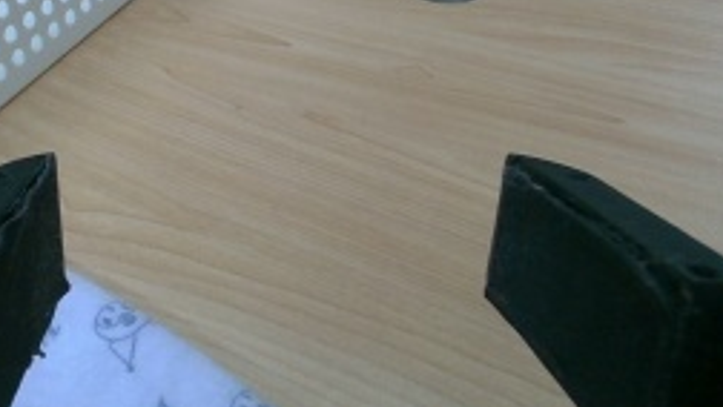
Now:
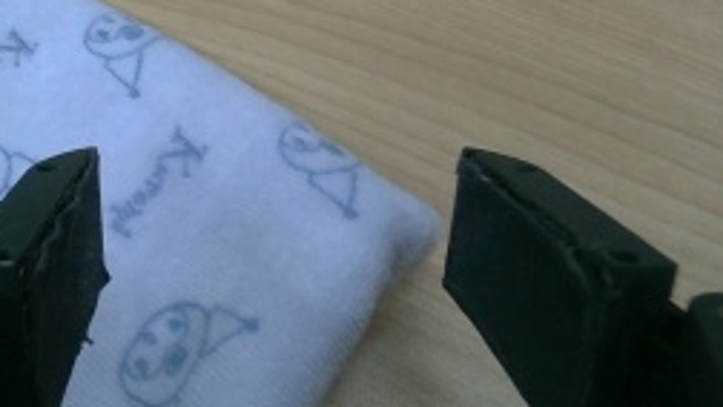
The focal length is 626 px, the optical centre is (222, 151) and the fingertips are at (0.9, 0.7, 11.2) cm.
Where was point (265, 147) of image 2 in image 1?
out of view
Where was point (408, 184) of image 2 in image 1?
out of view
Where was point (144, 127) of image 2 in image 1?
[138, 396]
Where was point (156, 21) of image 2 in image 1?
[143, 293]
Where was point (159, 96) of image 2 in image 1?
[147, 371]
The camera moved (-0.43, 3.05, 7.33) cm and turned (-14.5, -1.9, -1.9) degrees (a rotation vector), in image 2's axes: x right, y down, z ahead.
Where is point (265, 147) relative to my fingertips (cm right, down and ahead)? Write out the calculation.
Match in image 1: out of view, so can't triangulate
Depth by eye ≈ 12.8 cm
Right of the camera = (x - centre x) × depth / focal length = (265 - 222) × 12.8 / 626 = 0.9 cm
Down from the camera = (y - centre y) × depth / focal length = (147 - 151) × 12.8 / 626 = -0.1 cm
From the fingertips = (right, down, depth) - fingertips = (0.9, -0.1, 12.8) - (0.9, 0.7, 11.2) = (0.0, -0.8, 1.6) cm
Would the fingertips close on that exact spot? no
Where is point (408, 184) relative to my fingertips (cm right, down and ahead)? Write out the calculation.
Match in image 1: out of view, so can't triangulate
Depth by eye ≈ 15.1 cm
Right of the camera = (x - centre x) × depth / focal length = (408 - 222) × 15.1 / 626 = 4.5 cm
Down from the camera = (y - centre y) × depth / focal length = (184 - 151) × 15.1 / 626 = 0.8 cm
From the fingertips = (right, down, depth) - fingertips = (4.5, 0.8, 15.1) - (0.9, 0.7, 11.2) = (3.6, 0.1, 3.9) cm
Would the fingertips close on that exact spot? no
